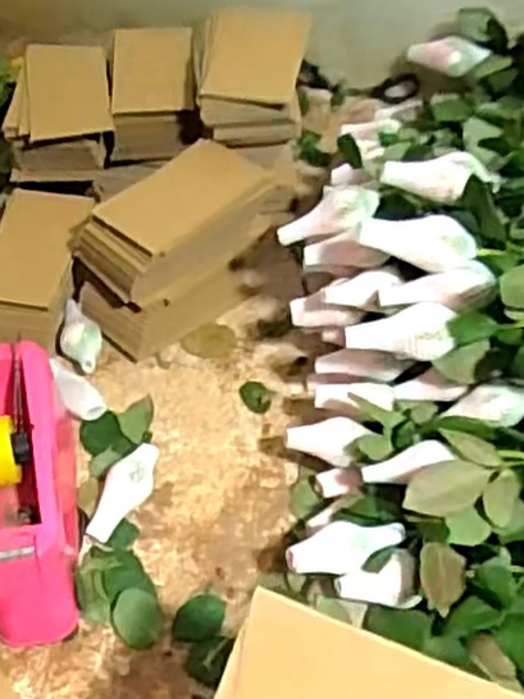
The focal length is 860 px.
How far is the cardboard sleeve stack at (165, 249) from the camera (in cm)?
77.4
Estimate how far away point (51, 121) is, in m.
0.841
